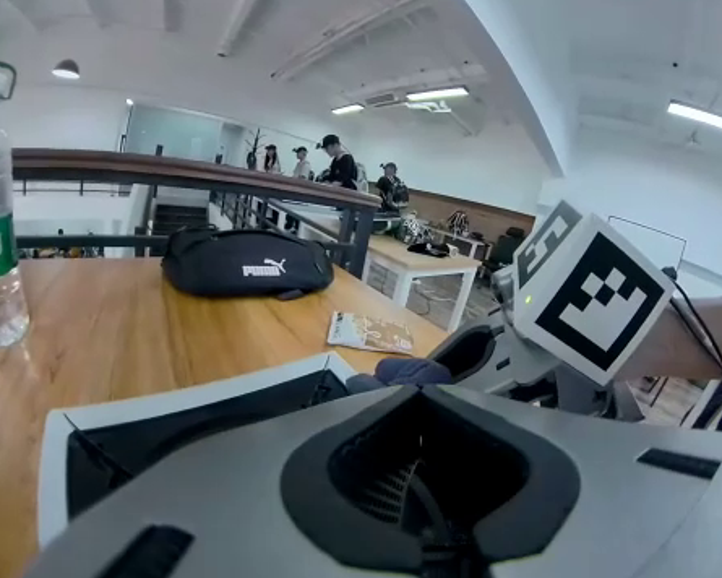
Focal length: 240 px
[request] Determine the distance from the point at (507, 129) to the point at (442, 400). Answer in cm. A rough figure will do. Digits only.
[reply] 479
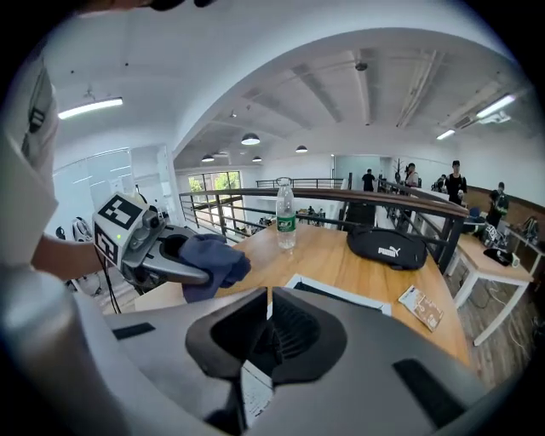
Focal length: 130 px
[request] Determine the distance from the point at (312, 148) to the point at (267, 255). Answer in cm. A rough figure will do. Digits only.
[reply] 599
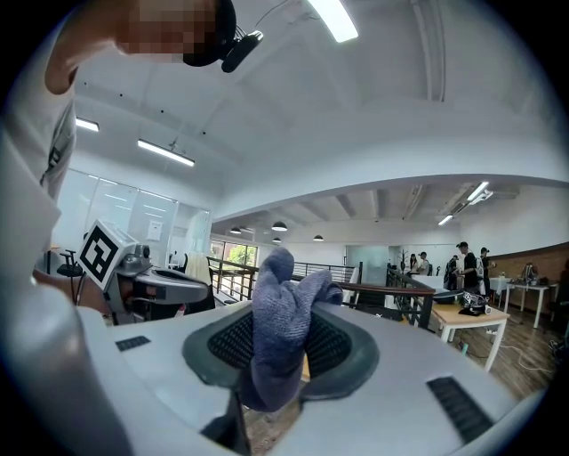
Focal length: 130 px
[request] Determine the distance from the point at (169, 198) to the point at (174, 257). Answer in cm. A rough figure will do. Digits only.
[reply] 157
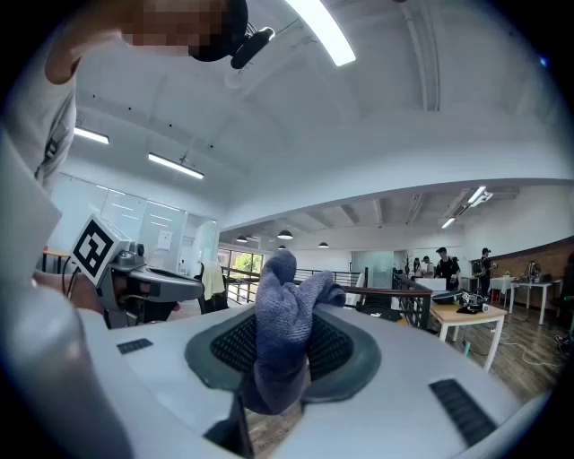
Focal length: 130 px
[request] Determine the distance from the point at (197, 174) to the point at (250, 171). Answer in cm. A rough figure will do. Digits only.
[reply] 157
